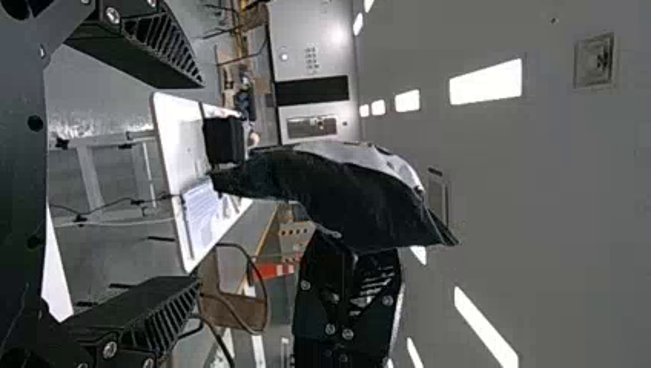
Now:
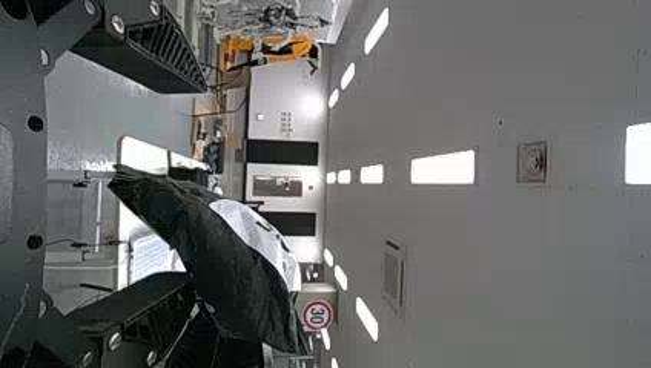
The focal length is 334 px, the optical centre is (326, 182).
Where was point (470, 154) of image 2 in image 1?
[516, 63]
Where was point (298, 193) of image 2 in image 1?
[333, 131]
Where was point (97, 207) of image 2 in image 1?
[146, 165]
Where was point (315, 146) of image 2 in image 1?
[344, 80]
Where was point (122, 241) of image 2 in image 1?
[173, 195]
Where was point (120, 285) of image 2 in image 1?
[181, 235]
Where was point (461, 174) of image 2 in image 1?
[506, 86]
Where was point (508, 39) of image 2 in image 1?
out of view
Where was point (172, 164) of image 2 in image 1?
[206, 115]
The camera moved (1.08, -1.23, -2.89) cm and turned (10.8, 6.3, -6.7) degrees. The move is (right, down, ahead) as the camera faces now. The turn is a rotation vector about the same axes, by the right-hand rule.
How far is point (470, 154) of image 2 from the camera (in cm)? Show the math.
Match in image 1: (516, 63)
Lens distortion: small
Corrected for the turn = (516, 63) rotated by (-10.8, -6.3, 6.7) degrees = (471, 153)
Disparity in x = 471 − 470 = 1 px, too small to triangulate
Depth by eye ≈ 273.6 cm
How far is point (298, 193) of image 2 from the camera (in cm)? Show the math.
Match in image 1: (333, 131)
Lens distortion: small
Corrected for the turn = (333, 131) rotated by (-10.8, -6.3, 6.7) degrees = (298, 193)
Disparity in x = 298 − 298 = 0 px, too small to triangulate
Depth by eye ≈ 790.9 cm
